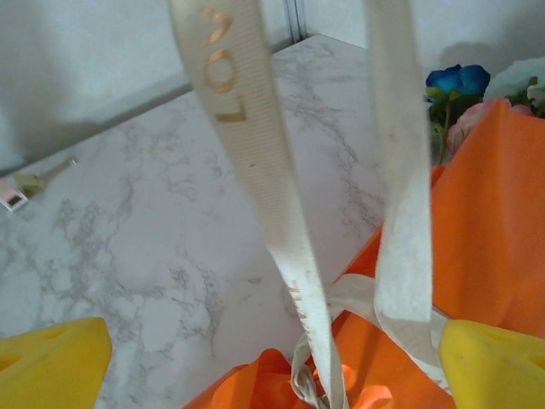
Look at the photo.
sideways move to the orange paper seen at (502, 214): Right by 13cm
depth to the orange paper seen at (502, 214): 19cm
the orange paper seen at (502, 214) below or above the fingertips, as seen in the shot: Above
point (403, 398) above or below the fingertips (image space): Below
